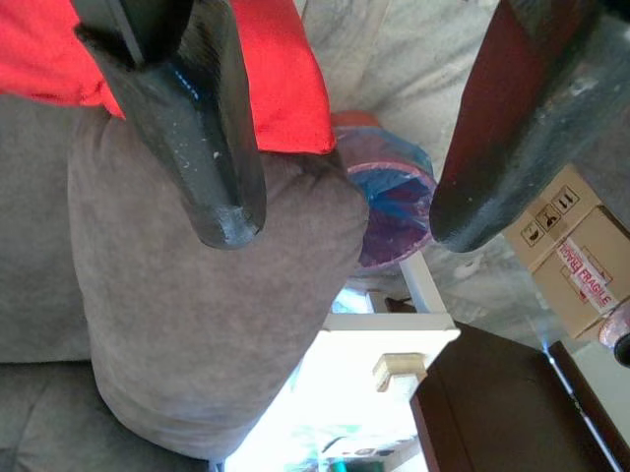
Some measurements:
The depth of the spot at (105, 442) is 0.593 m.
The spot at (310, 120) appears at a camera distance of 0.290 m.
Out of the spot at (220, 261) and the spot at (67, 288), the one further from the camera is the spot at (67, 288).
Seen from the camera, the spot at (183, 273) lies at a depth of 0.320 m.
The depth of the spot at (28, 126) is 0.353 m.
